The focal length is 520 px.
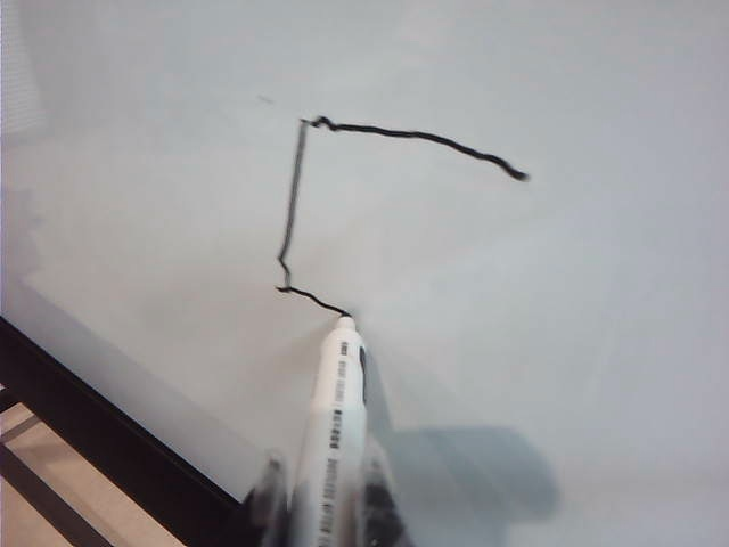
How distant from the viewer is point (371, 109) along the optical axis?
0.487 feet

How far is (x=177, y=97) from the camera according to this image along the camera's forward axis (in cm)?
19.5

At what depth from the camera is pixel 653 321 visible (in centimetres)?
12.8

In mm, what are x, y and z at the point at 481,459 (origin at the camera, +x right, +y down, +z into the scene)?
(39, 66, 182)

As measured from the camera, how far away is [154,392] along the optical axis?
0.329 metres

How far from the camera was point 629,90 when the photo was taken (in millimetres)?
110

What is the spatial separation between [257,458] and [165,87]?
0.631ft

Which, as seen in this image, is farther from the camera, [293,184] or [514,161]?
[293,184]

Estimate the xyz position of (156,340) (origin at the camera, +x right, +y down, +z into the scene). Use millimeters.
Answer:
(-121, 39, 293)

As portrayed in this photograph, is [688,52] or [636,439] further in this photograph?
[636,439]

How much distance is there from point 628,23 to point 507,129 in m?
0.033

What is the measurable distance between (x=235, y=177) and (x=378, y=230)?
6.5 centimetres

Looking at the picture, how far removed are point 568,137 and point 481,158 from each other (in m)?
0.023

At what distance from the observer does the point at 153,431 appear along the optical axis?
0.360 meters

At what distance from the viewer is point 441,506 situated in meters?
0.207

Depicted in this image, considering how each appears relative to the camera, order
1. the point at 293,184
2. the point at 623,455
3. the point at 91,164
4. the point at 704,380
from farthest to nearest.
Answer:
1. the point at 91,164
2. the point at 293,184
3. the point at 623,455
4. the point at 704,380

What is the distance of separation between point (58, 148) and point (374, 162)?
0.646 feet

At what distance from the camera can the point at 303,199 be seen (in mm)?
179

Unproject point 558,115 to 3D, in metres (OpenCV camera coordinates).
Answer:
(0.043, -0.036, 0.120)

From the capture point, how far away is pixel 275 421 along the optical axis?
0.834ft

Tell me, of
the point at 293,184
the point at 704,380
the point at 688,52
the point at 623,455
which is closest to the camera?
the point at 688,52

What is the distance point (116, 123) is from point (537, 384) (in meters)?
0.200

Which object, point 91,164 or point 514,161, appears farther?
point 91,164
